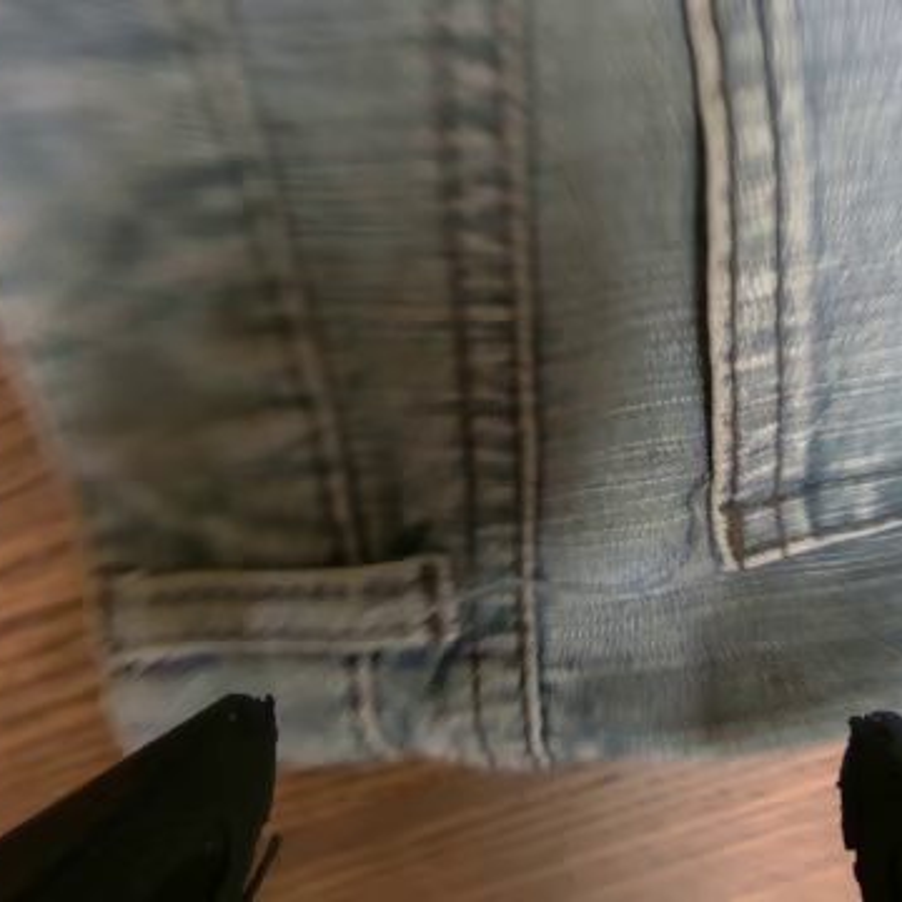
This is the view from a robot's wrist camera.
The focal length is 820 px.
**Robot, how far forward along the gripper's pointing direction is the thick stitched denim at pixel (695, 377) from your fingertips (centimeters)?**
About 3.4 cm.

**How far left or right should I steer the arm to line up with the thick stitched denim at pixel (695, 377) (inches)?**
Right: 0.7 in.

